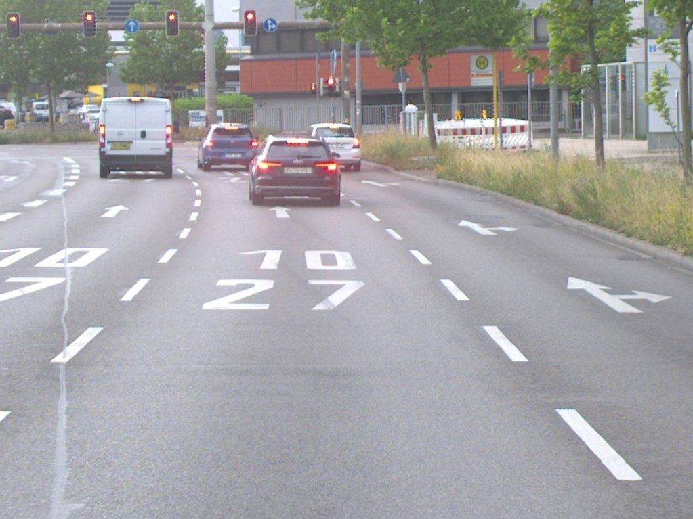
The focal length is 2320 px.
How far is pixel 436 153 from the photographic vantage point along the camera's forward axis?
73196 millimetres

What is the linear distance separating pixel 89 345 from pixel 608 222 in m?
21.0

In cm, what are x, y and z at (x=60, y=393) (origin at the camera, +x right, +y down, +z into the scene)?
(-179, 83, 1457)

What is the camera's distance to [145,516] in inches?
388

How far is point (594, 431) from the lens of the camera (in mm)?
12799

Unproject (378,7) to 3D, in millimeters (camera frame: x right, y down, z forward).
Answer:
(990, -7839, 72293)

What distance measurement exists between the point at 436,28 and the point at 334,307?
1994 inches

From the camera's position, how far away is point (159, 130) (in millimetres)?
63756

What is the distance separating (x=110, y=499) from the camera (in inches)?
404

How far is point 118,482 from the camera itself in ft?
35.3

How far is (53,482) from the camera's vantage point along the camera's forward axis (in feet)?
35.7

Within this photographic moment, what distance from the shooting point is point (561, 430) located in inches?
504

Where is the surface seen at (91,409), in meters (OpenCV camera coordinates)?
(-1.50, 0.87, 13.67)

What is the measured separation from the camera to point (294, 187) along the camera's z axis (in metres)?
45.7
